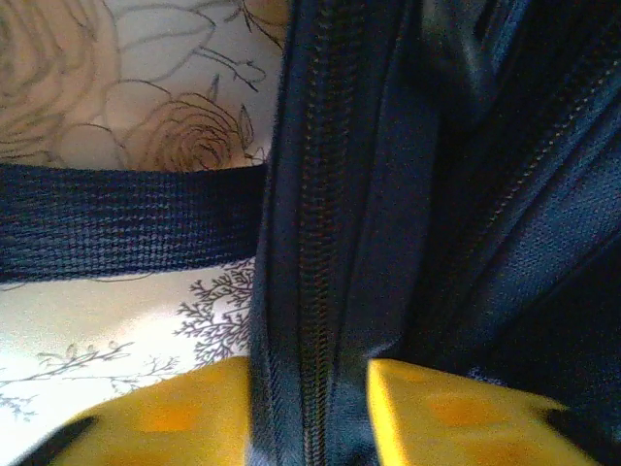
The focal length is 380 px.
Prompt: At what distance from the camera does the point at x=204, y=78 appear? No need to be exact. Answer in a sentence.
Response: The picture puts the point at x=204, y=78 at a depth of 8 centimetres.

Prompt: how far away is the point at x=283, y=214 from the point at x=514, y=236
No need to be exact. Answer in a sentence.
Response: The distance separating the point at x=514, y=236 and the point at x=283, y=214 is roughly 4 centimetres.

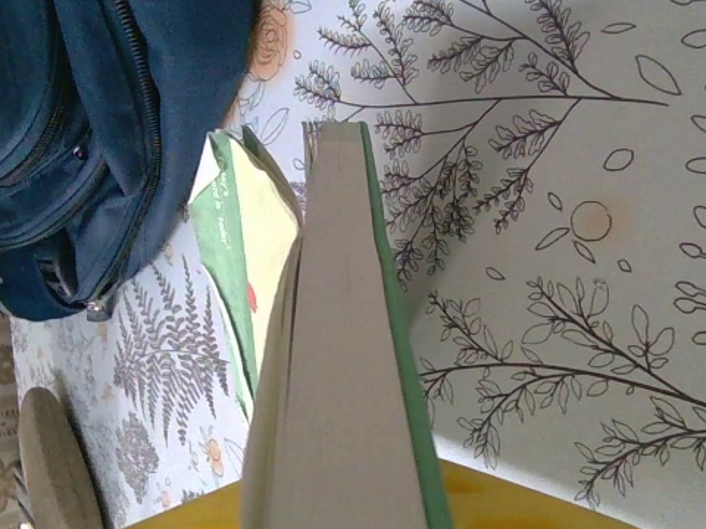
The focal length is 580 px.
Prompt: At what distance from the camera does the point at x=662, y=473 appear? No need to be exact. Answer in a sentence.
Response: The picture puts the point at x=662, y=473 at a depth of 11 centimetres.

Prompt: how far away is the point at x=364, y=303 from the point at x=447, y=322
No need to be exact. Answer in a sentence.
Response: The distance separating the point at x=447, y=322 and the point at x=364, y=303 is roughly 9 centimetres.

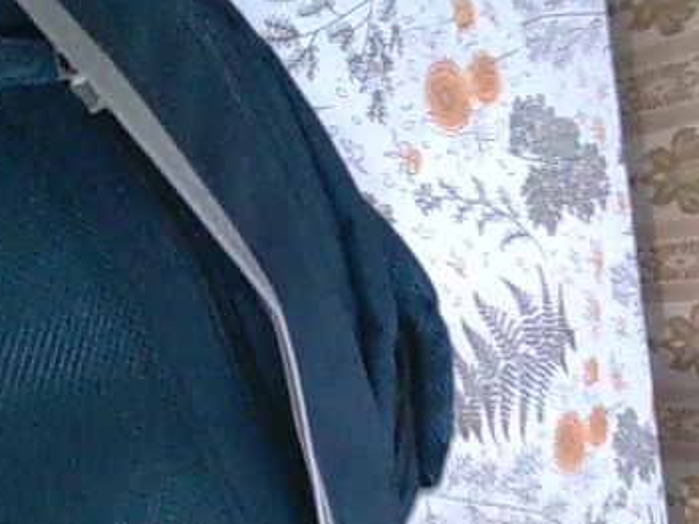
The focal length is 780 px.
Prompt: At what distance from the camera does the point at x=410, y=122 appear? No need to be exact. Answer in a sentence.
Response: The picture puts the point at x=410, y=122 at a depth of 42 centimetres.

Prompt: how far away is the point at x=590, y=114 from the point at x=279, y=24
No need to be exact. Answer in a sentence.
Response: The distance separating the point at x=279, y=24 and the point at x=590, y=114 is roughly 29 centimetres.

